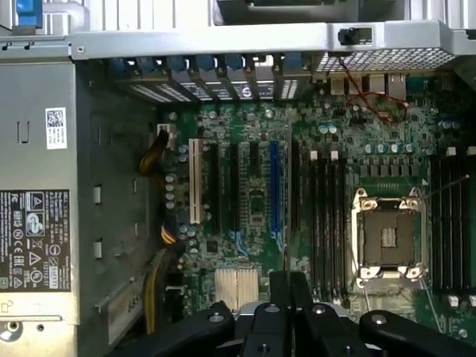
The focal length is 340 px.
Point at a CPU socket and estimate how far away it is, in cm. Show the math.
Position in the image: (388, 225)
Endpoints: (390, 197), (390, 278)
Size in the image = 278 - 197 = 81 px
True size ≈ 8.2 cm
Depth = focal length · true size / size in the image = 340 · 8.2 / 81 = 34.4 cm
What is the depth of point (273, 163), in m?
0.345
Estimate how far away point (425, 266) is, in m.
0.348
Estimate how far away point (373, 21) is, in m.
0.369
